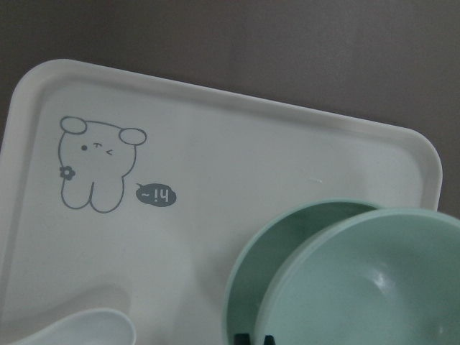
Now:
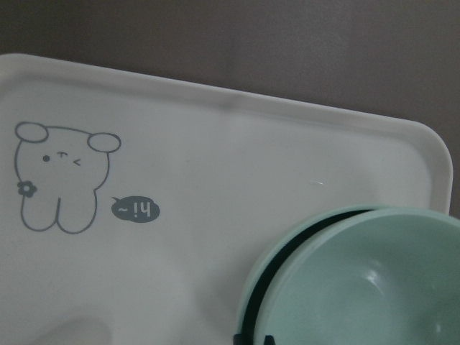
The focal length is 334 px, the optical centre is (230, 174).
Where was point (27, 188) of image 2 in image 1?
[67, 172]
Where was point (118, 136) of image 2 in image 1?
[144, 132]
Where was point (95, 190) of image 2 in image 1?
[123, 176]
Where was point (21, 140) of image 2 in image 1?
[64, 131]
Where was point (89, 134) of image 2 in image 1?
[120, 129]
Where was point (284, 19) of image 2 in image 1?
[293, 33]
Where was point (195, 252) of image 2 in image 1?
[205, 235]
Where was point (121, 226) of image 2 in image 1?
[143, 208]
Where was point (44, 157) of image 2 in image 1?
[83, 147]
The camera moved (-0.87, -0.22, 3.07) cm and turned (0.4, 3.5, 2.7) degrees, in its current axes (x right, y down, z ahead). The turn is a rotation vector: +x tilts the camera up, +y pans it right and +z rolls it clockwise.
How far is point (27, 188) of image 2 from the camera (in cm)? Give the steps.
In image 1: (67, 172)
Lens distortion: small
With the camera's turn undone = (67, 172) rotated by (-0.4, -3.5, -2.7) degrees = (41, 183)
Shift in x = 41 − 27 = 14 px
Pixels from centre = 41 − 230 = -189 px
Depth = (focal length × move right − pixels from centre × move ahead) ÷ shift = (334 × (-0.87) − (-189) × 3.07) ÷ 14 = (-290.58 − (-580.23)) ÷ 14 = 289.65 ÷ 14 = 20.7 cm
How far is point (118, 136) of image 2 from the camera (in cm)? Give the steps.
In image 1: (144, 132)
Lens distortion: small
With the camera's turn undone = (144, 132) rotated by (-0.4, -3.5, -2.7) degrees = (120, 138)
Shift in x = 120 − 118 = 2 px, too small to triangulate
Depth ≈ 20.4 cm
